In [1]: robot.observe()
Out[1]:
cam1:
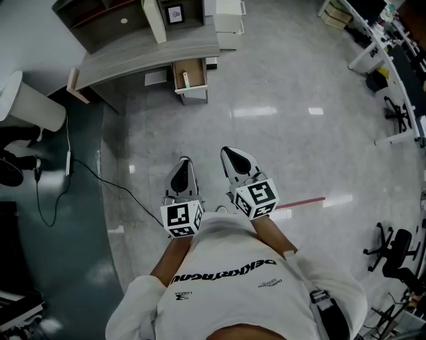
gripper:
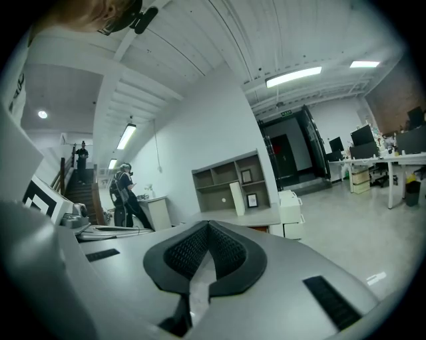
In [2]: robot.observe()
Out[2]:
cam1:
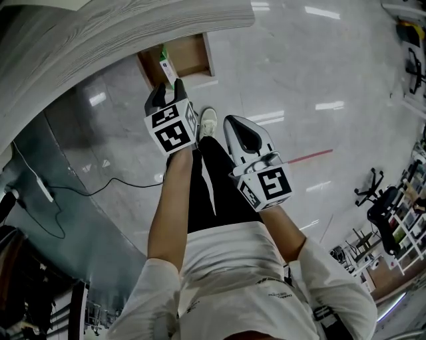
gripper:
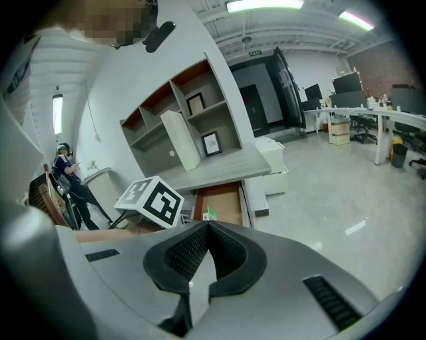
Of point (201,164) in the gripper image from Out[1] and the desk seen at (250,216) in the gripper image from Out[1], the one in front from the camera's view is the desk seen at (250,216) in the gripper image from Out[1].
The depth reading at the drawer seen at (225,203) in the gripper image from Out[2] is 0.39 m.
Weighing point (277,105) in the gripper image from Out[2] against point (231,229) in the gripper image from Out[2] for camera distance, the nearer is point (231,229) in the gripper image from Out[2].
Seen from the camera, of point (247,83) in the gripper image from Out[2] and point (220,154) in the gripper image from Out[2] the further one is point (247,83) in the gripper image from Out[2].
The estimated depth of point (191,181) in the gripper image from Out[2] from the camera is 0.37 m.
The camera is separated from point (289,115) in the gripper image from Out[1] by 2.63 m.
